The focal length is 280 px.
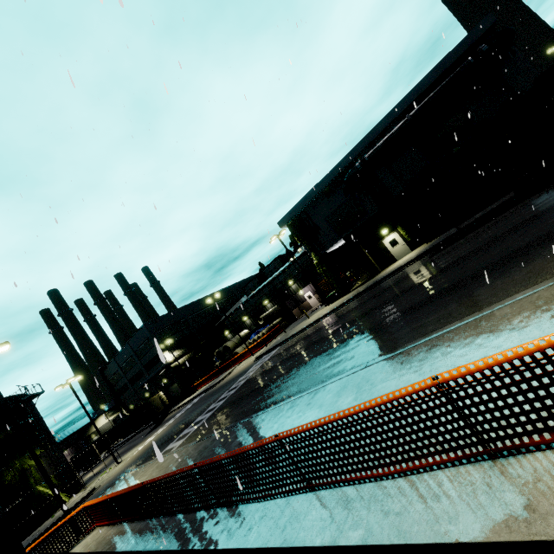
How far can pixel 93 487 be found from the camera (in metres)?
23.7

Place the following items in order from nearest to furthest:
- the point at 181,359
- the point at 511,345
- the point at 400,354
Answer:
the point at 511,345 < the point at 400,354 < the point at 181,359

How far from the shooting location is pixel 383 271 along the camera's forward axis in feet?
86.0

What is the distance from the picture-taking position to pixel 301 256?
41.2 m

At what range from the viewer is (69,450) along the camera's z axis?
69938 millimetres

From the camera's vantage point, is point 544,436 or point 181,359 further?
point 181,359

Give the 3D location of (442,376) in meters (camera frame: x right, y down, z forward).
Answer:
(2.00, 1.21, 3.35)

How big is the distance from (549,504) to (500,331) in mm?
3612

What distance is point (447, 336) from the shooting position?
675 cm

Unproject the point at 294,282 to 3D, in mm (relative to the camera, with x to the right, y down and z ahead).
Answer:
(2751, 872, 42938)

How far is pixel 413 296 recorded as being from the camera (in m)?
12.9

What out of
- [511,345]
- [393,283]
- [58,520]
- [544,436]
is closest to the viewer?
[544,436]

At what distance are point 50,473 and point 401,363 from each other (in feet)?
121

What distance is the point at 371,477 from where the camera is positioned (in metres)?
4.16

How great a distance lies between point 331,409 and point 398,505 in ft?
12.5

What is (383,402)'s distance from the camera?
3.80 metres

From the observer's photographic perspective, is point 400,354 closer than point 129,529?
Yes

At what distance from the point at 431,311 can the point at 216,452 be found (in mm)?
9399

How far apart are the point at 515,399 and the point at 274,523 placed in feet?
14.2

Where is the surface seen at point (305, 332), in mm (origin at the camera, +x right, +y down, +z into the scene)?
(2679, 5159, 25594)

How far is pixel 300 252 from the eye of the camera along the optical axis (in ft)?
142

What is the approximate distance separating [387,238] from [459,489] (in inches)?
998

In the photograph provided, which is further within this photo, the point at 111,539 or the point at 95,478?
the point at 95,478
